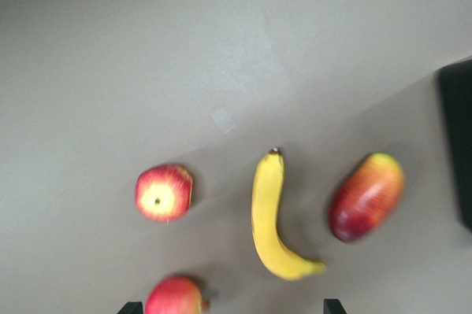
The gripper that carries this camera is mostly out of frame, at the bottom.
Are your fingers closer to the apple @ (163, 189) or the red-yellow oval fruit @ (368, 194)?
The apple.
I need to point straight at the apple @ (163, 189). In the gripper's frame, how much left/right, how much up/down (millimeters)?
Left 93 mm, up 49 mm.
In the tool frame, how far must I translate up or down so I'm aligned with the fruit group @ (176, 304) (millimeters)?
Down 104 mm.
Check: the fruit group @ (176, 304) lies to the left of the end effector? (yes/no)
Yes.
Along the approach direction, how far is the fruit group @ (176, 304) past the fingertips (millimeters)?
Approx. 223 mm.
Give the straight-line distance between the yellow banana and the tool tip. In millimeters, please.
Approx. 260 mm.
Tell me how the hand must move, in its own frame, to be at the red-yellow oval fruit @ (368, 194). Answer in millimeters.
Right 144 mm, up 42 mm, forward 200 mm.
